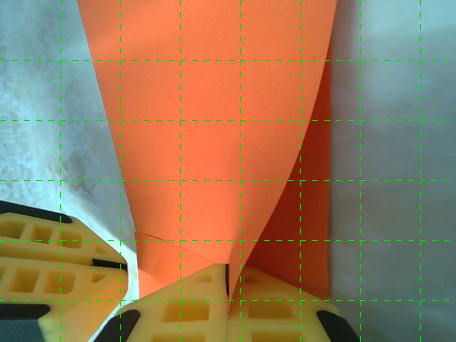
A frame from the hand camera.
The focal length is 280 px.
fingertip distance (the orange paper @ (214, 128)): 50mm
